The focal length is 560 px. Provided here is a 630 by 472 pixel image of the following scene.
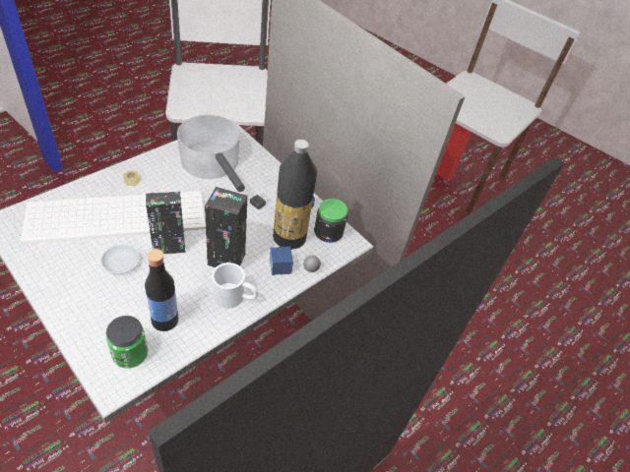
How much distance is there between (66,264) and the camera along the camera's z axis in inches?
51.79

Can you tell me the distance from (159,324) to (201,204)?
38.6 centimetres

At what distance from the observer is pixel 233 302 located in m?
1.275

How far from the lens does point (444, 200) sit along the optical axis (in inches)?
112.44

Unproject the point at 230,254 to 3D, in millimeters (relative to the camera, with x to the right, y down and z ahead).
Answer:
(-196, 43, 1303)

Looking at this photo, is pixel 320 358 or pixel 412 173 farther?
pixel 412 173

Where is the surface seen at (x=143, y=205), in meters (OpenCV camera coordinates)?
(-0.444, -0.080, 1.444)

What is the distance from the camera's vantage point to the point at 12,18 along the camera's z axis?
2088 millimetres

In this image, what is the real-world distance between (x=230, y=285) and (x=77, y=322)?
0.344 metres

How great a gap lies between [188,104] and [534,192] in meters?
1.773

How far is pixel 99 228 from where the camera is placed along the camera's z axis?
137.9 centimetres

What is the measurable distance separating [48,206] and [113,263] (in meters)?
0.246

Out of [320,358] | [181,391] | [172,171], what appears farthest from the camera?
[181,391]

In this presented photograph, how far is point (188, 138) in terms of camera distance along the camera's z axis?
1.611 metres

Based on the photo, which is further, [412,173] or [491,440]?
[491,440]

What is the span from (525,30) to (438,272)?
6.880 feet

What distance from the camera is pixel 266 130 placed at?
1.900 metres

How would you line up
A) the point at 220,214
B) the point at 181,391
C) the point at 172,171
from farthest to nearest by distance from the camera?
the point at 181,391 > the point at 172,171 > the point at 220,214

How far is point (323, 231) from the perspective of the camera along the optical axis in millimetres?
1424

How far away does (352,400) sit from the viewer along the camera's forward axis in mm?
1024

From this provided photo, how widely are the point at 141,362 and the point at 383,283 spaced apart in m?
0.657

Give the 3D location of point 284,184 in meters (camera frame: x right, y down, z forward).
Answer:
(-0.068, -0.117, 1.268)

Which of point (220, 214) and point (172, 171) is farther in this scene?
point (172, 171)
